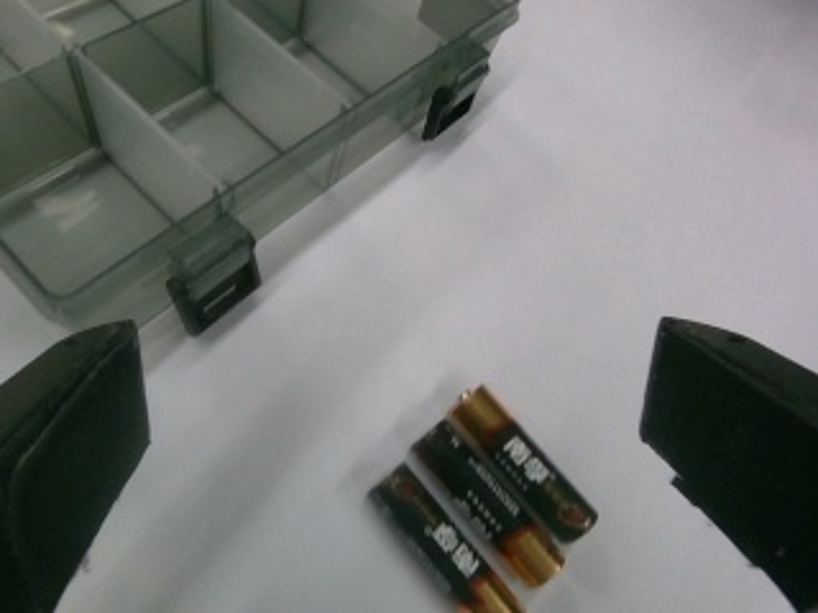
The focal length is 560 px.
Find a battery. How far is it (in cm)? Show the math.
Location: (466, 578)
Edge pixels: (424, 569), (463, 536)
Size in the image = √((463 - 424)² + (569 - 536)²) = 51 px
Actual size ≈ 1.4 cm
Depth = focal length · actual size / size in the image = 560 · 1.4 / 51 = 15.4 cm
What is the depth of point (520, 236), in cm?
21.1
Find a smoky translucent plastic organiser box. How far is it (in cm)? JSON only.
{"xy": [123, 131], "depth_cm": 16.2}
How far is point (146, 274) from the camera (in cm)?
13.5
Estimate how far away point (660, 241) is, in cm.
22.4
